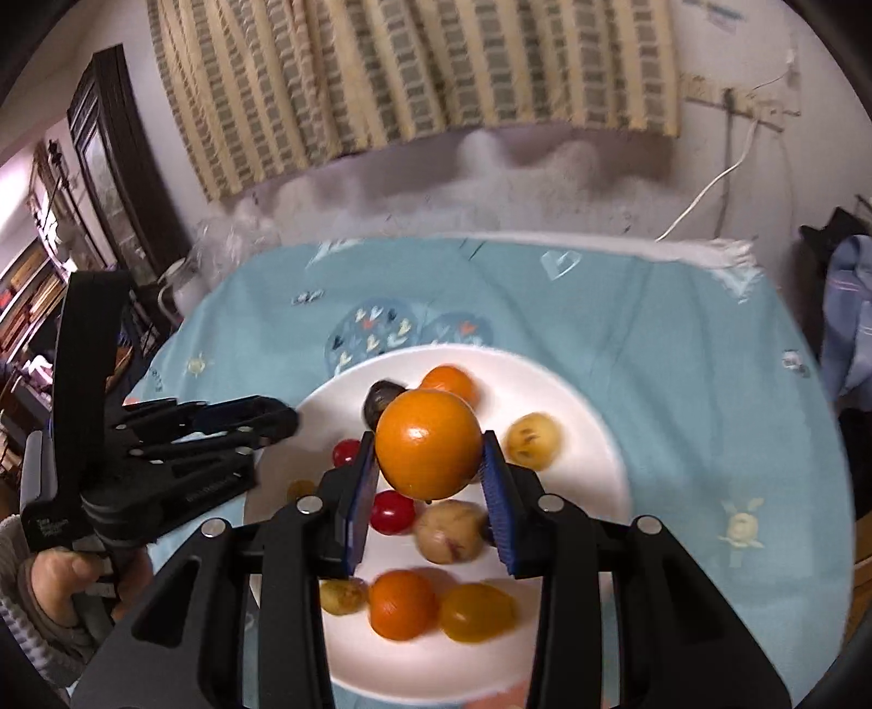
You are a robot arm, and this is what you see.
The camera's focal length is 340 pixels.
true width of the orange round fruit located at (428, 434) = 35 mm
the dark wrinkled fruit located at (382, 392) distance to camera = 255 mm
